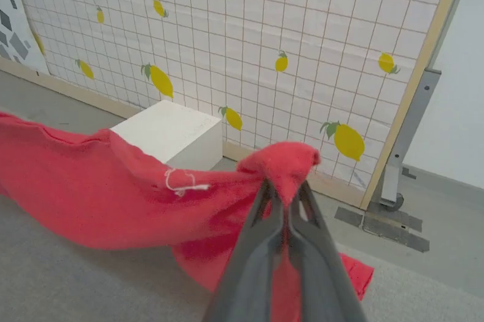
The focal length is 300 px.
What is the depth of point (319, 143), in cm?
77.4
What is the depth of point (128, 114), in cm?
106.3
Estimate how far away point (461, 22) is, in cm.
65.8
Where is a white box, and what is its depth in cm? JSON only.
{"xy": [170, 130], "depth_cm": 82.6}
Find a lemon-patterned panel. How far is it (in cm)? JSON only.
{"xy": [250, 26], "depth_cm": 69.9}
